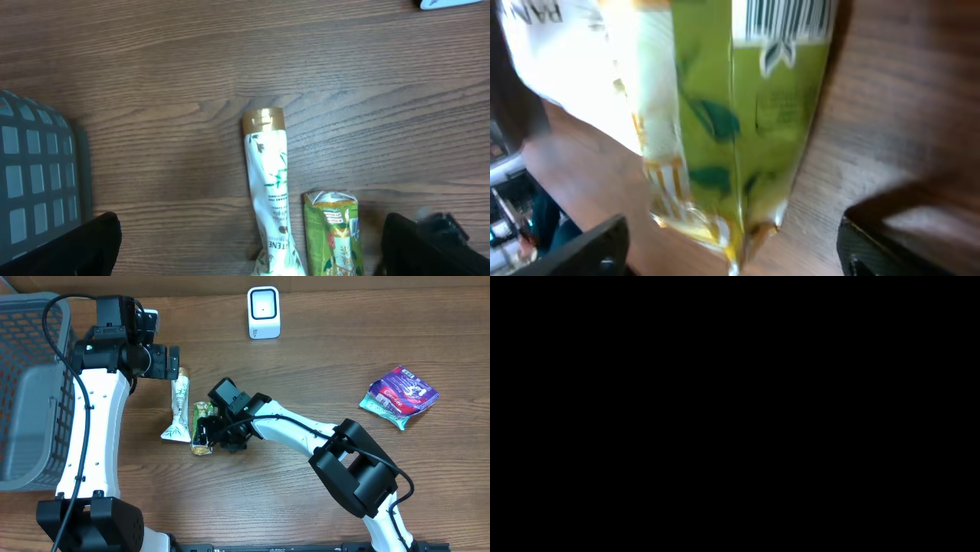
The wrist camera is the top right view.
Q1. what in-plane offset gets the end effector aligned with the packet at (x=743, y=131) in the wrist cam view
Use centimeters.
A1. right: 0.3cm; up: 4.5cm

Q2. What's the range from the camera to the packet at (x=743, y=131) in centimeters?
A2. 6.5cm

